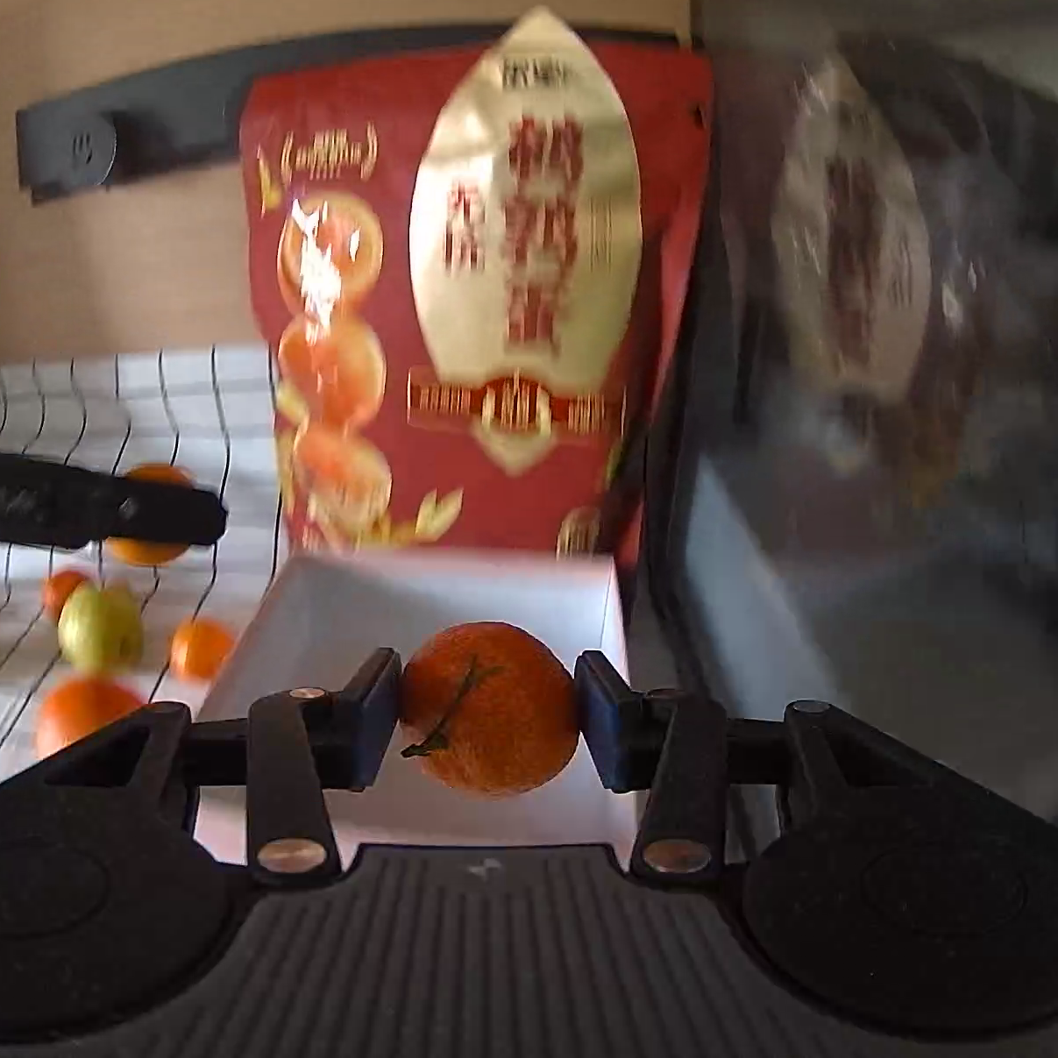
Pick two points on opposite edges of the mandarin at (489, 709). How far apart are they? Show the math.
Actual size ≈ 3.4 cm
Edges: (489, 621), (489, 796)
Apparent size = 796 - 621 = 175 px
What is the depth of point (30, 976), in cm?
3.2
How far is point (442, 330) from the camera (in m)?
0.335
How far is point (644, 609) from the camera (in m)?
0.430
